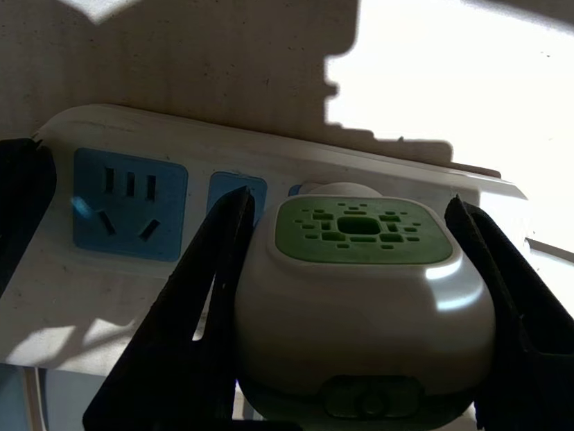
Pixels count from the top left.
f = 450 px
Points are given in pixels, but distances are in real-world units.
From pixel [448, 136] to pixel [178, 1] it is 101 mm.
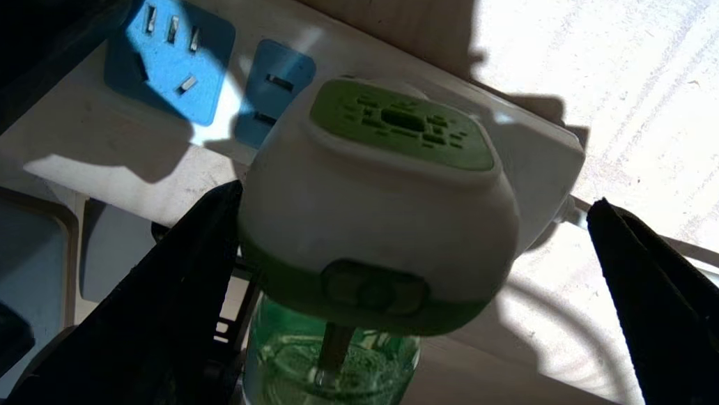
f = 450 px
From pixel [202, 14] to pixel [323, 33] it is 42 mm.
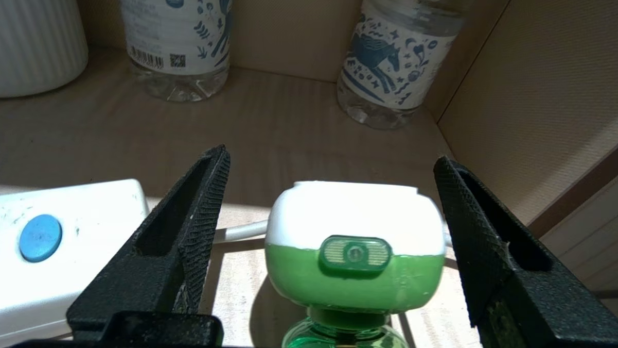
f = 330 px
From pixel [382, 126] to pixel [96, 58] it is 252 mm.
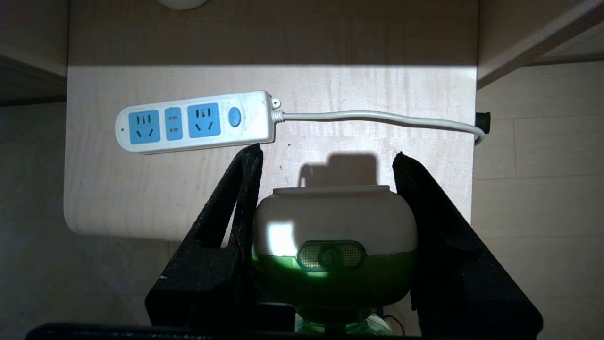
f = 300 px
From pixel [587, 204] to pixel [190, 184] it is 1289 mm.
